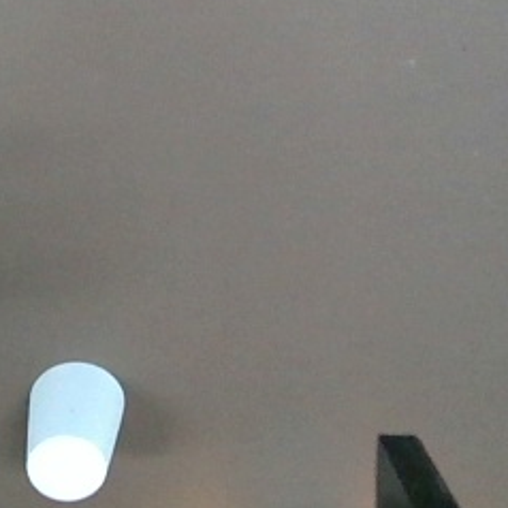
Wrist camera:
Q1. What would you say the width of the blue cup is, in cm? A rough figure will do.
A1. roughly 7cm

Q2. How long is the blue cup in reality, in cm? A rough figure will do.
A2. Probably 11cm.

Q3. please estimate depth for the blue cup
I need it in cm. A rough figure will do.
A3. It's 59cm away.

